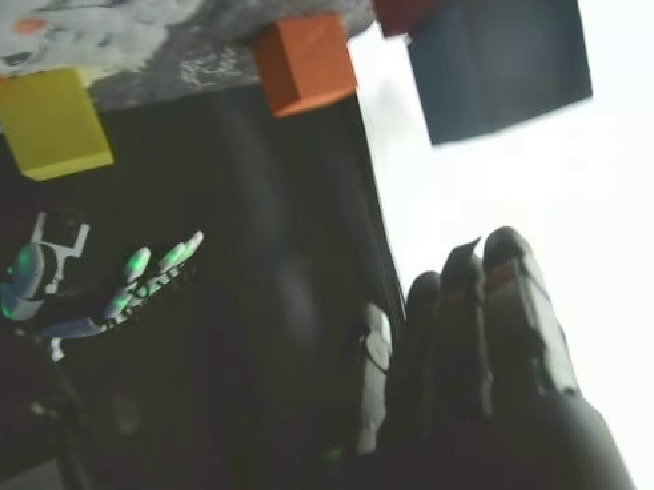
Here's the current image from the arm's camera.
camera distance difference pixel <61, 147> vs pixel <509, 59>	11.8 centimeters.
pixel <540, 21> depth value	18.2 centimeters.
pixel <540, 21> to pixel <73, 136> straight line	29.9 centimeters.
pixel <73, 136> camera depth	30.3 centimeters.
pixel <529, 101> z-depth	18.6 centimeters.
